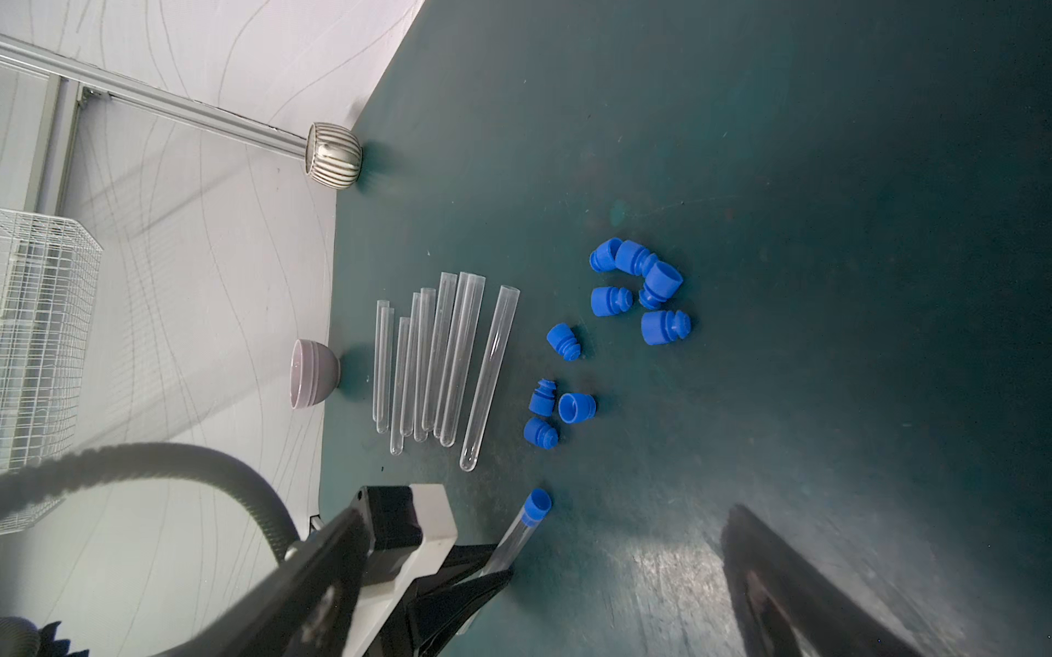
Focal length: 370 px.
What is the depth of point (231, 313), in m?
0.714
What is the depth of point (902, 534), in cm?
12.4
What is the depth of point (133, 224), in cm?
64.5
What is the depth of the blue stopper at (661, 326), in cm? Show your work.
Actual span ~ 2.3 cm
Endpoints: (641, 329), (691, 324)
Apparent span = sqrt((691 - 641)**2 + (329 - 324)**2) = 50 px
Depth = focal length * actual span / apparent span = 370 * 2.3 / 50 = 17.0 cm
